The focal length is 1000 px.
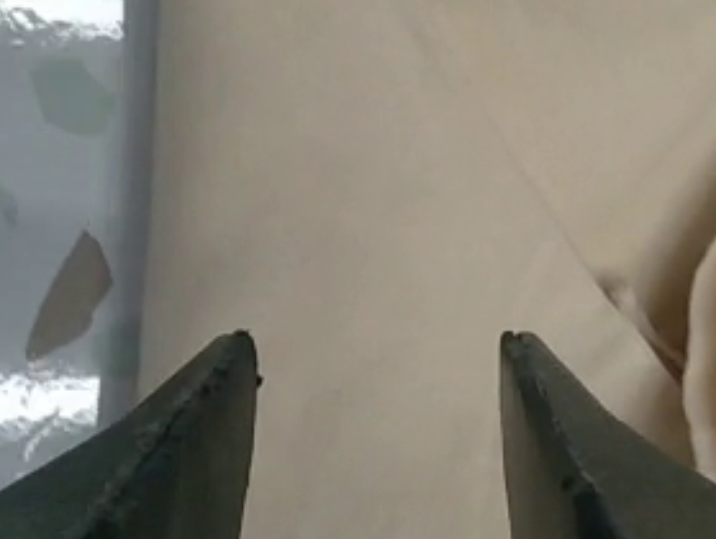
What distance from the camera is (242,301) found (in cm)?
22.7

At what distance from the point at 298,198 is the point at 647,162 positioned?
11.9cm

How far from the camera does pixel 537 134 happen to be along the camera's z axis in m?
0.264

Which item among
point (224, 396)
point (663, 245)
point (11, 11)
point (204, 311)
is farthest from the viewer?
point (663, 245)

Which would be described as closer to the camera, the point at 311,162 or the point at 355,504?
the point at 311,162

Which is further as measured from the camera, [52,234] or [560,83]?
[560,83]

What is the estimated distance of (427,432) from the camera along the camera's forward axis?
254 millimetres

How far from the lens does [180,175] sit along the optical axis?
215mm

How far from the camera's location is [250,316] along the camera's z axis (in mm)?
228

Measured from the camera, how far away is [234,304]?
22.6cm

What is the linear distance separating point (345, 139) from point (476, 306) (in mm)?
58

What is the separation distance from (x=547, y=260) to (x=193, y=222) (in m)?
0.098

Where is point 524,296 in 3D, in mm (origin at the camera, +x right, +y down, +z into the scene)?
(44, 7, 262)

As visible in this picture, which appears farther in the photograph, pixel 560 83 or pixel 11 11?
pixel 560 83

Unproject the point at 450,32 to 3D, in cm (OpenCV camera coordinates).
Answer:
(2.2, -5.8, 23.8)

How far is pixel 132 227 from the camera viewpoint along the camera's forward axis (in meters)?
0.213

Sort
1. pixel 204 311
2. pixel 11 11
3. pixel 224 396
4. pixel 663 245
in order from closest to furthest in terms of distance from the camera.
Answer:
pixel 224 396 → pixel 11 11 → pixel 204 311 → pixel 663 245

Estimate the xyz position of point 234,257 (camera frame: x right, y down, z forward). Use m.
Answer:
(-0.027, -0.003, 0.224)

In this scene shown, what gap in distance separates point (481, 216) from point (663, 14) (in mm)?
83

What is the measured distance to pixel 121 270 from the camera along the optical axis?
21.4cm

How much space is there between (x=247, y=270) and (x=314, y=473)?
0.052m

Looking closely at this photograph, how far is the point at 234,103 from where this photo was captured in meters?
0.216
